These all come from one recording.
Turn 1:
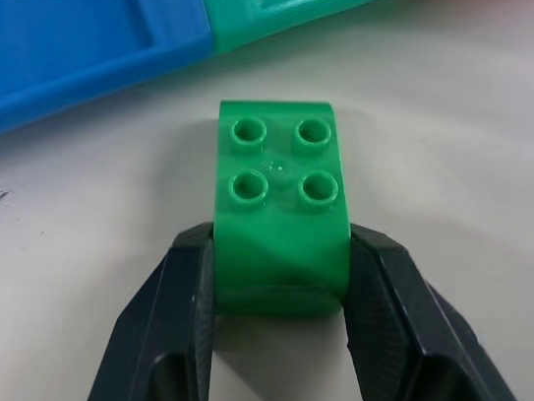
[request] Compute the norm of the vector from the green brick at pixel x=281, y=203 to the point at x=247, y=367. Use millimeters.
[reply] 41 millimeters
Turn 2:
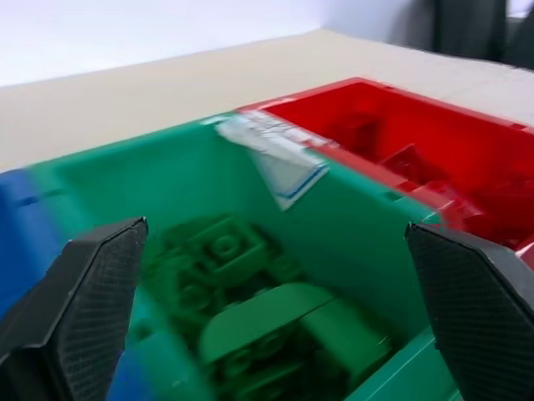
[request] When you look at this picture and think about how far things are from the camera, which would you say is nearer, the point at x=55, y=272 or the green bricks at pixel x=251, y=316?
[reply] the point at x=55, y=272
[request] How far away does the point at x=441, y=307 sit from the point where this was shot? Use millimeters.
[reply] 85 millimeters
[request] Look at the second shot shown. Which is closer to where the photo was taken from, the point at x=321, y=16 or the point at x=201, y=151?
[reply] the point at x=201, y=151
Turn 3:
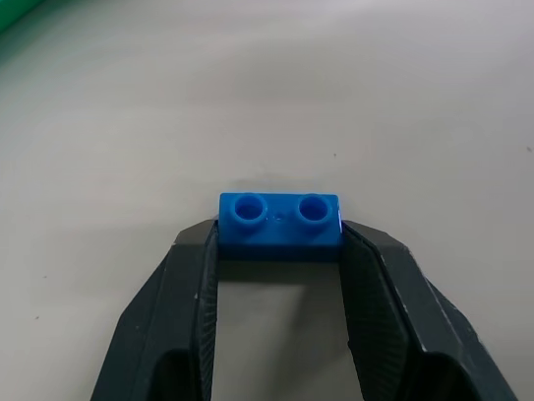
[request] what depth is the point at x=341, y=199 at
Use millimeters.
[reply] 109 millimeters
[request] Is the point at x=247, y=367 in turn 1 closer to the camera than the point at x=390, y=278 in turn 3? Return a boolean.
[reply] false
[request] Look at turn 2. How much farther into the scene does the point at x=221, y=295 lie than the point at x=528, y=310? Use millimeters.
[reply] 143 millimeters
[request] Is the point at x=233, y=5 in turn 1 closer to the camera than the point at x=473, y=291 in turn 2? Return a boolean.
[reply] false
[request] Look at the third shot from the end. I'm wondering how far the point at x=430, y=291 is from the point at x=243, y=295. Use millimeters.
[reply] 41 millimeters
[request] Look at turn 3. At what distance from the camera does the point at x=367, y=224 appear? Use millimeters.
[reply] 103 millimeters
